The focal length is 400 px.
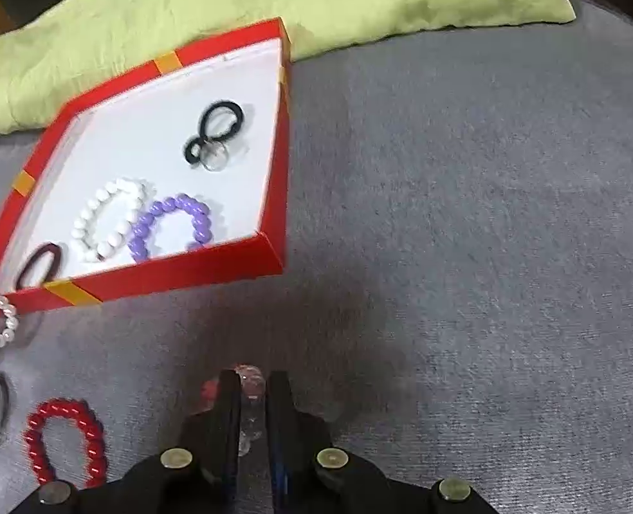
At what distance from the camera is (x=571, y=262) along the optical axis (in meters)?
0.161

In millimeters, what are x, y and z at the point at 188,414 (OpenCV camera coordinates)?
(-54, 68, 155)

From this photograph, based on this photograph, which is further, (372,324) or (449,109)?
(449,109)

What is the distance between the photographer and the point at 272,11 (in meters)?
0.333

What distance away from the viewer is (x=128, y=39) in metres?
0.335

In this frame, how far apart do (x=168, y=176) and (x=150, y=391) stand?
15.1 centimetres

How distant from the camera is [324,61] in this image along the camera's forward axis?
32.3 centimetres

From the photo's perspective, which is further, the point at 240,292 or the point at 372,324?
the point at 240,292

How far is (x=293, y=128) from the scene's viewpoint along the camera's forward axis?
0.264m

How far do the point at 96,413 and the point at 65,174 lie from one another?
25.8 cm

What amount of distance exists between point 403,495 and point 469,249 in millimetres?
131

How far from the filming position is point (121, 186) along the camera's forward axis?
25.6cm

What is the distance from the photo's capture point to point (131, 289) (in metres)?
0.198

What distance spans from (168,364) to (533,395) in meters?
0.161

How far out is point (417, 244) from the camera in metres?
0.185

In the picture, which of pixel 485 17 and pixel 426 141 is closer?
pixel 426 141

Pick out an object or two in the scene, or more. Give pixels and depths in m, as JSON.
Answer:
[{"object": "grey cloth", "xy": [498, 275], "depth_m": 0.166}]

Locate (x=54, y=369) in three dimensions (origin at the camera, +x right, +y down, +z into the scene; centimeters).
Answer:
(-15.0, 6.5, 18.6)
